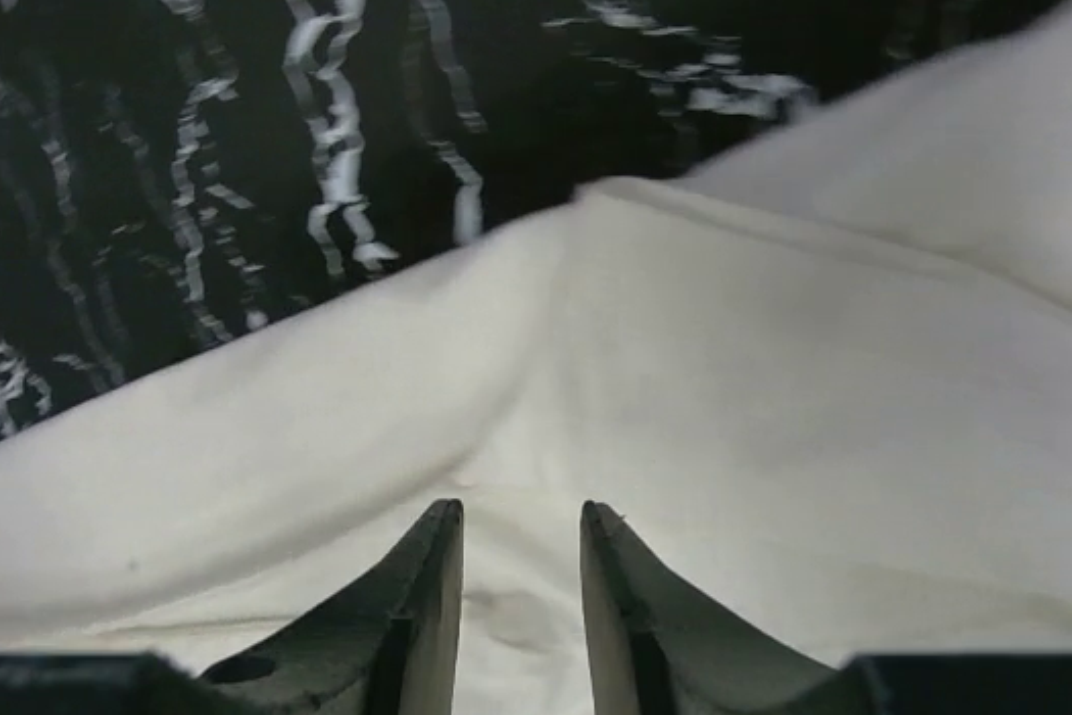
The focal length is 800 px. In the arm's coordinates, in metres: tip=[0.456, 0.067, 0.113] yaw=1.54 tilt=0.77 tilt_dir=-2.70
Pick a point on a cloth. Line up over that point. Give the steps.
Cloth: pixel (872, 407)
Where the gripper would land: (647, 426)
Gap right in the image ~ 0.059 m
Gap up in the image ~ 0.009 m
Image right, in the arm's axes = (cos(yaw), sin(yaw)) = (cos(1.54), sin(1.54)) = (0.031, 1.000)
Image up, in the arm's axes = (-sin(yaw), cos(yaw)) = (-1.000, 0.031)
Move = gap right * image right + gap up * image up = 0.059 * (0.031, 1.000) + 0.009 * (-1.000, 0.031) = (-0.007, 0.059) m
New position = tip + move = (0.456, 0.067) + (-0.007, 0.059) = (0.449, 0.126) m
Length of the move = sqrt((-0.007)**2 + 0.059**2) = 0.059 m
Lined up before the move (within 0.02 m)? 0.059 >= 0.02, so no
